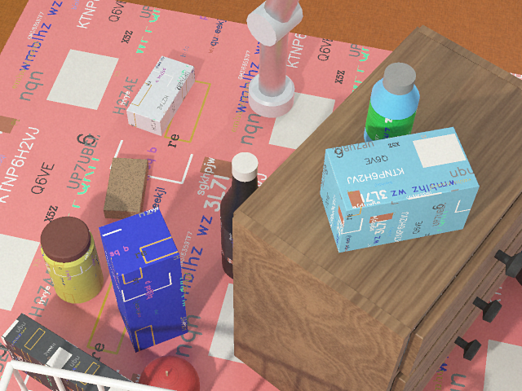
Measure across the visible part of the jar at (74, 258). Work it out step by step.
Physical size ≈ 6.2 cm
Endpoints: (47, 266), (96, 253)
Apparent size = √((96 - 47)² + (266 - 253)²) = 51 px
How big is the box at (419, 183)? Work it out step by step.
Physical size ≈ 14.5 cm
Endpoints: (323, 202), (473, 174)
Apparent size = √((473 - 323)² + (202 - 174)²) = 153 px
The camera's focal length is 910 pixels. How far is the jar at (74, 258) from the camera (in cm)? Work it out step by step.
Distance from the camera = focal length × physical size / apparent size = 910 × 6.2 / 51 = 110.6 cm
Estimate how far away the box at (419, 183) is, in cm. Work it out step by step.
Distance from the camera = focal length × physical size / apparent size = 910 × 14.5 / 153 = 86.2 cm
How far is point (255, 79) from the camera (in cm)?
137.2
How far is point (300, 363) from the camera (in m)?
1.030
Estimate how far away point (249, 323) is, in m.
1.050
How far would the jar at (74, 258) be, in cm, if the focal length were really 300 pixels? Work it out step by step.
Distance from the camera = focal length × physical size / apparent size = 300 × 6.2 / 51 = 36.5 cm
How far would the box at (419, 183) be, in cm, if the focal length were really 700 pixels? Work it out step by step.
Distance from the camera = focal length × physical size / apparent size = 700 × 14.5 / 153 = 66.3 cm
